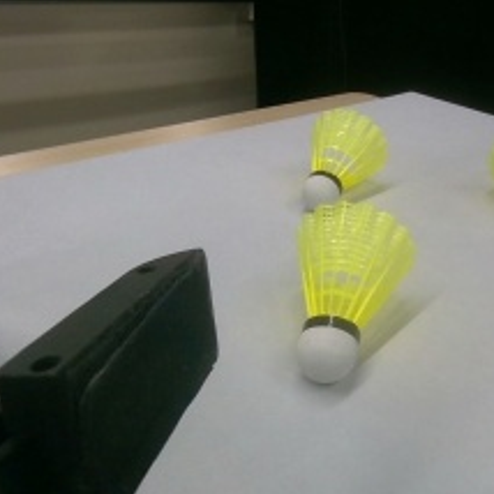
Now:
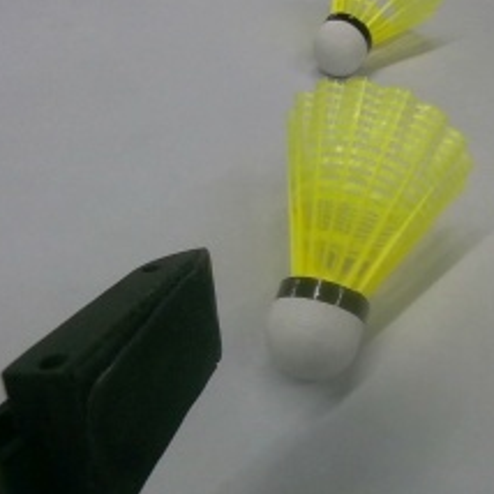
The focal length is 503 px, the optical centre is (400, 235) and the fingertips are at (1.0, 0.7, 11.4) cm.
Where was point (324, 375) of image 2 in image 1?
[336, 377]
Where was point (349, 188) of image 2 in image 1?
[342, 262]
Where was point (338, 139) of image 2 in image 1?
[332, 236]
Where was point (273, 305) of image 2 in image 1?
[300, 336]
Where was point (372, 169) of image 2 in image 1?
[355, 250]
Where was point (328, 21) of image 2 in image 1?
[311, 177]
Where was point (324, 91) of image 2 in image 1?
[320, 210]
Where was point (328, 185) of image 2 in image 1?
[329, 262]
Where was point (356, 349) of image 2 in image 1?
[355, 361]
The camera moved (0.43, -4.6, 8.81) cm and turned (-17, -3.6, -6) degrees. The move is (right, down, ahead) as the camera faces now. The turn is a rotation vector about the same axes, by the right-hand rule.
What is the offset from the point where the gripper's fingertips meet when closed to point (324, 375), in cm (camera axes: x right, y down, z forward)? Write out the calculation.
Match in image 1: (336, 377)
Lens distortion: small
With the camera's turn undone = (336, 377) rotated by (17, 3.6, 6) degrees = (364, 219)
Shift in y = 219 - 375 = -156 px
Pixels from centre = 219 - 235 = -16 px
Depth = (focal length * move down - pixels from centre * move ahead) / shift = (503 * (-4.6) - (-16) * 8.81) / (-156) = (-2313.8 - (-140.96)) / (-156) = -2172.84 / (-156) = 13.9 cm
Right of the camera = (x - centre x) * depth / focal length = (324 - 400) * 13.9 / 503 = -2.1 cm
Down from the camera = (y - centre y) * depth / focal length = (375 - 235) * 13.9 / 503 = 3.9 cm
Offset = (right, down, depth) - fingertips = (-2.1, 3.9, 13.9) - (1.0, 0.7, 11.4) = (-3.1, 3.2, 2.5) cm
If I closed now, would that point be between the fingertips? no
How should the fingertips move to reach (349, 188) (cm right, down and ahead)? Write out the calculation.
Match in image 1: (342, 262)
Lens distortion: small
With the camera's turn undone = (342, 262) rotated by (17, 3.6, 6) degrees = (378, 106)
Shift in y = 106 - 188 = -82 px
Pixels from centre = 106 - 235 = -129 px
Depth = (focal length * move down - pixels from centre * move ahead) / shift = (503 * (-4.6) - (-129) * 8.81) / (-82) = (-2313.8 - (-1136.49)) / (-82) = -1177.31 / (-82) = 14.4 cm
Right of the camera = (x - centre x) * depth / focal length = (349 - 400) * 14.4 / 503 = -1.5 cm
Down from the camera = (y - centre y) * depth / focal length = (188 - 235) * 14.4 / 503 = -1.3 cm
Offset = (right, down, depth) - fingertips = (-1.5, -1.3, 14.4) - (1.0, 0.7, 11.4) = (-2.5, -2.0, 3.0) cm
If I closed now, would that point be between the fingertips? no
